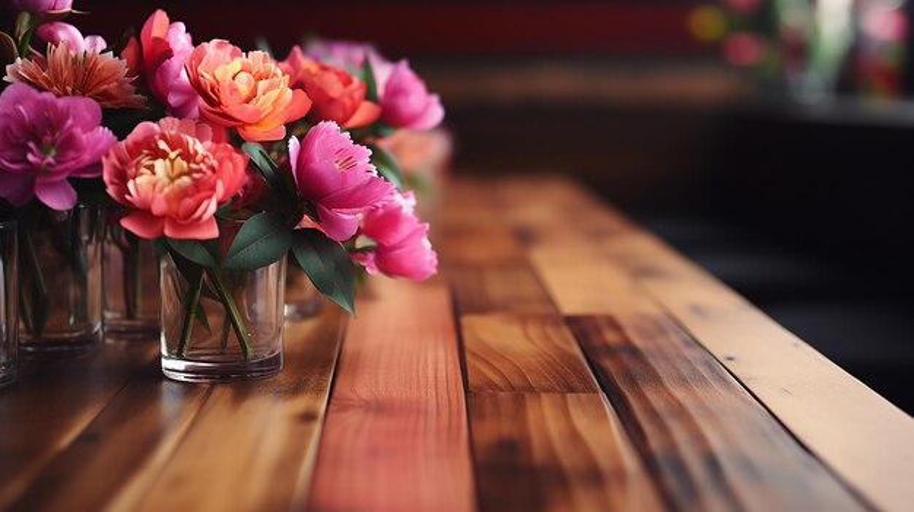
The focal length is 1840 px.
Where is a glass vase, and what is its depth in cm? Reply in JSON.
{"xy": [60, 279], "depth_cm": 124.5}
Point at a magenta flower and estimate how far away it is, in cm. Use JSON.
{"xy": [336, 178], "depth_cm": 113.6}
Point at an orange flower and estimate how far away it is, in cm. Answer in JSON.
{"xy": [244, 91], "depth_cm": 113.6}
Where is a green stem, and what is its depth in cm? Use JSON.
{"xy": [35, 286], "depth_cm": 123.7}
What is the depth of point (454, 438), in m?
1.058
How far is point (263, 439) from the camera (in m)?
1.054
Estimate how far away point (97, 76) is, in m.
1.150
